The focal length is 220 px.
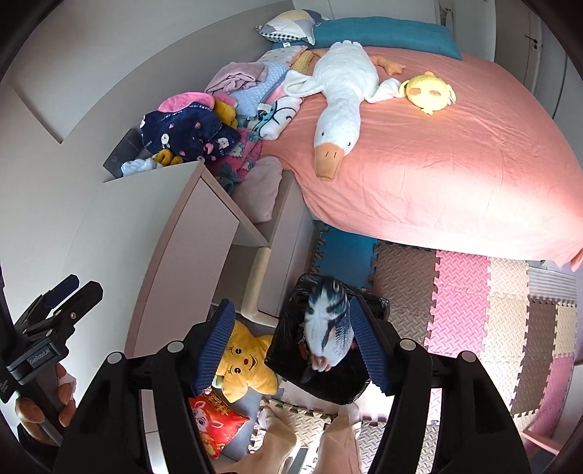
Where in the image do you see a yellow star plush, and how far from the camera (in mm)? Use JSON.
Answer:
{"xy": [246, 361], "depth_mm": 793}

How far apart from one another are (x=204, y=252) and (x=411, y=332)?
0.80 meters

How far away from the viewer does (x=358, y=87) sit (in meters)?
0.63

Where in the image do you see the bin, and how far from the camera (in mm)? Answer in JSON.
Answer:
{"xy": [292, 350], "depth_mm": 746}

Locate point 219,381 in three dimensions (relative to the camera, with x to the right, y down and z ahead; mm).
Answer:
(-303, 568, 774)

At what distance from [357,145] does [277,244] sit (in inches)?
15.42

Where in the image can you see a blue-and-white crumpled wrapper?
(328, 321)

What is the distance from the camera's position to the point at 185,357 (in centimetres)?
6.9

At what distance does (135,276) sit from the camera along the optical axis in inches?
10.50

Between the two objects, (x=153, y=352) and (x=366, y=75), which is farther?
(x=366, y=75)

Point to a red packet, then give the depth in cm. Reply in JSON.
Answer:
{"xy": [213, 423], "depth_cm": 68.1}

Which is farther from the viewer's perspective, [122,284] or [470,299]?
[470,299]

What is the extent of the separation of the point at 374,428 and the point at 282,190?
37.75 inches

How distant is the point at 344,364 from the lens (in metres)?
0.70

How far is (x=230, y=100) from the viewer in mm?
611

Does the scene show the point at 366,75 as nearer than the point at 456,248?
Yes

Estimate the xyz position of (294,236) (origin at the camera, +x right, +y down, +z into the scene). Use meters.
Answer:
(0.009, -0.033, 0.789)

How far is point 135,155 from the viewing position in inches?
23.59

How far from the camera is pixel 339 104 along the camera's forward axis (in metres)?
0.59

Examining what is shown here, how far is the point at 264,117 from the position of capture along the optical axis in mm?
704

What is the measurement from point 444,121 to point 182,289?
0.94 metres
